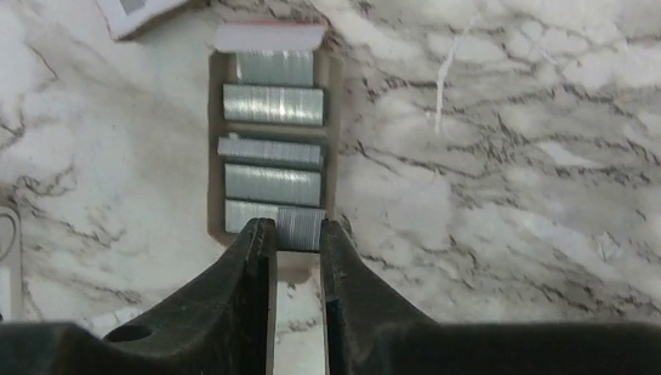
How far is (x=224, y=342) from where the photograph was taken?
0.07m

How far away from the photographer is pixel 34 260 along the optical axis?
221mm

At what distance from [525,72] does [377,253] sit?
0.08m

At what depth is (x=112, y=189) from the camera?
204 mm

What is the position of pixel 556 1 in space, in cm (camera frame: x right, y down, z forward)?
(6.9, -5.7, 15.9)

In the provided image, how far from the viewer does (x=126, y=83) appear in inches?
7.37

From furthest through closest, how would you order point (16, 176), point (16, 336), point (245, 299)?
point (16, 176) → point (245, 299) → point (16, 336)

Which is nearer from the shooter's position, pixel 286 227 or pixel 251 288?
pixel 251 288

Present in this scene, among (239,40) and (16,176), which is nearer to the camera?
(239,40)

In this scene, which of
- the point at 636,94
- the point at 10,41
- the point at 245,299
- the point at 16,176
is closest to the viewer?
the point at 245,299

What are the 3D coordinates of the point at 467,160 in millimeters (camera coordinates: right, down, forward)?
(47, -9, 181)

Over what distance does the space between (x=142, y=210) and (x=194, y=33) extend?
73mm

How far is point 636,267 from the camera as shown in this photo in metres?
0.19

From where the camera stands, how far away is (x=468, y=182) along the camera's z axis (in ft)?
0.60

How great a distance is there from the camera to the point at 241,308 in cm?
8.6

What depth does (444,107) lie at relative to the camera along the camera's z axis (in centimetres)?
17.5

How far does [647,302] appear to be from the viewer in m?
0.19

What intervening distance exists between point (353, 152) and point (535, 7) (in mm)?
74

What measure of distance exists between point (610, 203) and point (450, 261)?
5.7cm

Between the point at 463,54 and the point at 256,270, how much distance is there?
0.10 metres

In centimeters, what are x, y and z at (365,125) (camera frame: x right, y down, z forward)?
(1.2, -2.1, 18.1)

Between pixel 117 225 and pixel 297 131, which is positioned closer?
pixel 297 131

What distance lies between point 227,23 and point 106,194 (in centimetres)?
8.5
